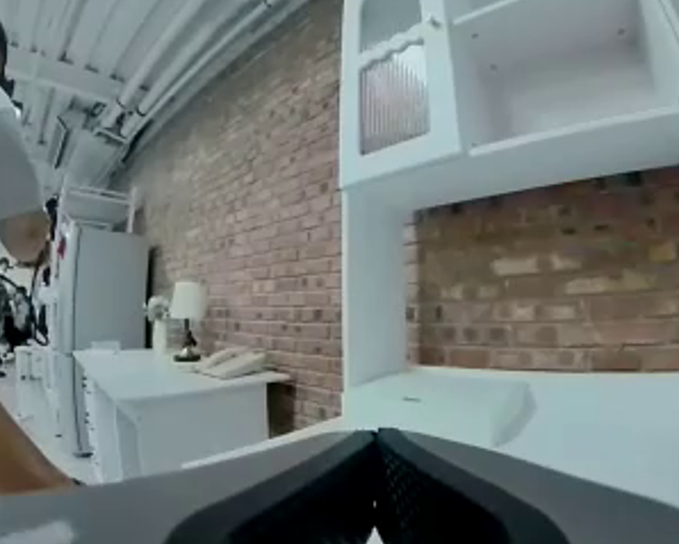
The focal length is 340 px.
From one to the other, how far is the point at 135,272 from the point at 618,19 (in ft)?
9.366

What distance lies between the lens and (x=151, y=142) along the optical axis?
3.007 meters

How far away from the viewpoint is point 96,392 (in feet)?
4.539

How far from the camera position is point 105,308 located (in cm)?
222.1

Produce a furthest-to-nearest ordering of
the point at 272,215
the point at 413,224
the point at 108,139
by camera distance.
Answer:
the point at 108,139, the point at 272,215, the point at 413,224

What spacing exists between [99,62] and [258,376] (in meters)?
3.002

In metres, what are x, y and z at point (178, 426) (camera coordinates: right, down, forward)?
(-0.531, 0.501, 1.037)

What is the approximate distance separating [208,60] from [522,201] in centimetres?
209.4

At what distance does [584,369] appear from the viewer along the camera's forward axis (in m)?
0.658

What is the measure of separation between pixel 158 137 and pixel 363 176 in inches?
114.98

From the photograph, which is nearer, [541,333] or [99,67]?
[541,333]

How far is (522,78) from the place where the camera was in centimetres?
73.1

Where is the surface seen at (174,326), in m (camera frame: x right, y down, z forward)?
(-0.909, 0.298, 1.817)

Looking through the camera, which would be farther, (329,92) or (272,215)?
(272,215)

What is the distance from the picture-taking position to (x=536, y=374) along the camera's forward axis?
67.5 centimetres

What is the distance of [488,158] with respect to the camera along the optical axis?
589 millimetres

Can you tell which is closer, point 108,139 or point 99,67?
point 99,67

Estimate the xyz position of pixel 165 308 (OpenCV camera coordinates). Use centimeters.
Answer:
(-95.6, 19.8, 181.0)

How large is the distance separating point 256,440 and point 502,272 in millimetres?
1051

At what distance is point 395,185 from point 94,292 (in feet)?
7.648

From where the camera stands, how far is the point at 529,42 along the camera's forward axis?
0.633m

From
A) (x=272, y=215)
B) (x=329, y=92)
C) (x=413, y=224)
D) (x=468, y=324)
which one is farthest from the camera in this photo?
(x=272, y=215)

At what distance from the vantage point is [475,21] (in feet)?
1.973
